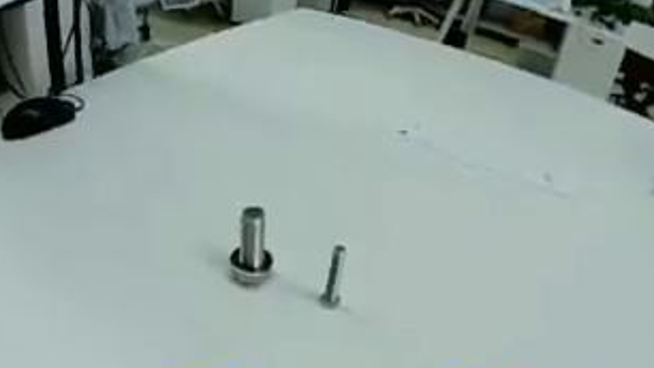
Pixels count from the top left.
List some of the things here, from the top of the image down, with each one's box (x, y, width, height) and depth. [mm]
- black computer mouse: [0, 96, 77, 45], 506 mm
- large silver bolt: [231, 208, 43, 79], 359 mm

